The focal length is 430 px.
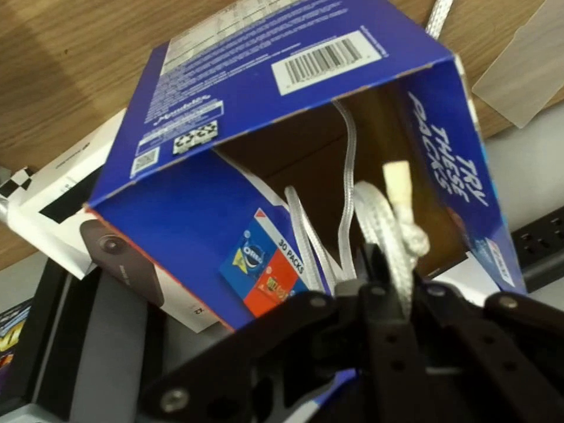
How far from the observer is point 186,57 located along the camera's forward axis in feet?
0.953

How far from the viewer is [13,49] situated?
35.2 centimetres

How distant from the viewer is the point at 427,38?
0.175 meters

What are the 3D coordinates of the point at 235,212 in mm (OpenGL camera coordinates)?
(-27, -1, -249)

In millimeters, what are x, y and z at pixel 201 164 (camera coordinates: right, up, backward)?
(-44, 26, -238)

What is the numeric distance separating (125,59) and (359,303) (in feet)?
1.080

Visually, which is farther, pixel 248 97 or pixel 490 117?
pixel 490 117

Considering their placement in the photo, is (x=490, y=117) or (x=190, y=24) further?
(x=490, y=117)

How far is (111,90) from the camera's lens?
383 mm

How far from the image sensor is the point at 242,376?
0.301ft

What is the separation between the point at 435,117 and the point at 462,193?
6.0cm

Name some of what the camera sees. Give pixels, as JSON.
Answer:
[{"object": "white rope", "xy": [390, 240]}]

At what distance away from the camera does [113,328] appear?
16.43 inches

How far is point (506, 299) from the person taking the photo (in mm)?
117

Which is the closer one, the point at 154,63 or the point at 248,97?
the point at 248,97

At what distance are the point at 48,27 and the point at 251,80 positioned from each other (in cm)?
23.1

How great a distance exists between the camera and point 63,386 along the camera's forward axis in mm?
329

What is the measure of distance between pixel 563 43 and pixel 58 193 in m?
0.494
